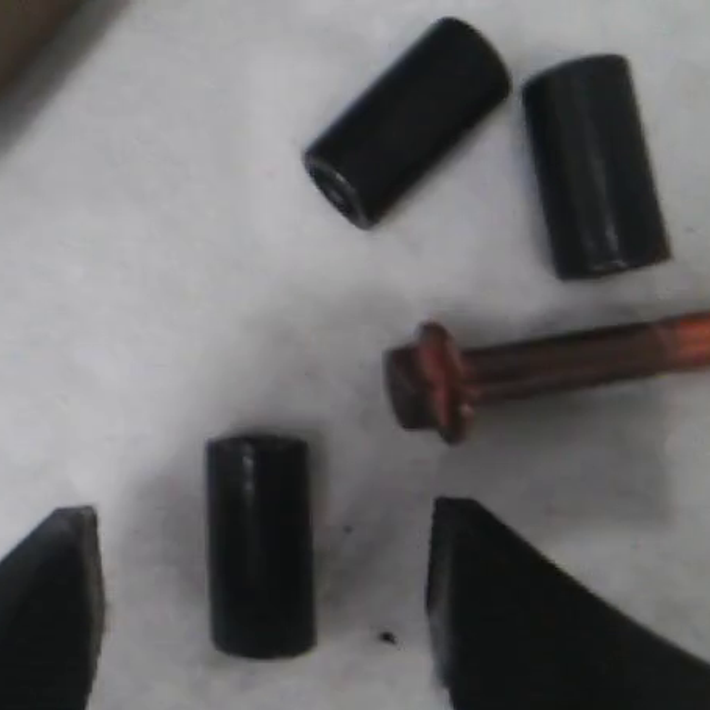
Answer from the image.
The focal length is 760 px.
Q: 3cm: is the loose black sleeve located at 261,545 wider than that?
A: No
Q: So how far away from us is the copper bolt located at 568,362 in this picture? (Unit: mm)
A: It's 138mm away.
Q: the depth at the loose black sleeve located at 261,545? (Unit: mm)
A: It's 130mm away.
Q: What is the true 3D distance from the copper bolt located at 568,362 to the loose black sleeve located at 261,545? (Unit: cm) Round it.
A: About 6cm, straight-line.
